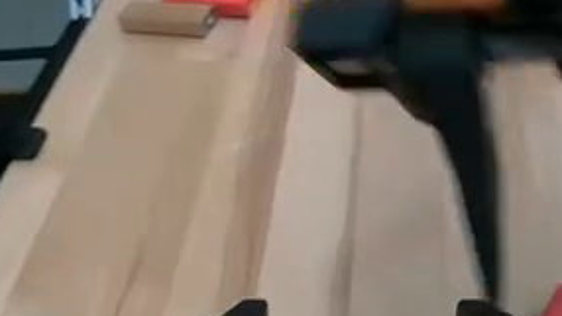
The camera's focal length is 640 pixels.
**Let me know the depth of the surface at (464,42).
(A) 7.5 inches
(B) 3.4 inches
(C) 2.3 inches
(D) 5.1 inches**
(A) 7.5 inches

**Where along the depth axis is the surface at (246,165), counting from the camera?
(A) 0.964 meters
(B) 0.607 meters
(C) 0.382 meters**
(C) 0.382 meters

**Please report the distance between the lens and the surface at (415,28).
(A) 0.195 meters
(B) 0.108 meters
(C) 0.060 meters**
(A) 0.195 meters

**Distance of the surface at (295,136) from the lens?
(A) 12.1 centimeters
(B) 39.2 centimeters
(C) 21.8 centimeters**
(B) 39.2 centimeters

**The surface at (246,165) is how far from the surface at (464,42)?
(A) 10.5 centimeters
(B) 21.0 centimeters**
(B) 21.0 centimeters

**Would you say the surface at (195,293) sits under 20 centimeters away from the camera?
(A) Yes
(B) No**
(B) No

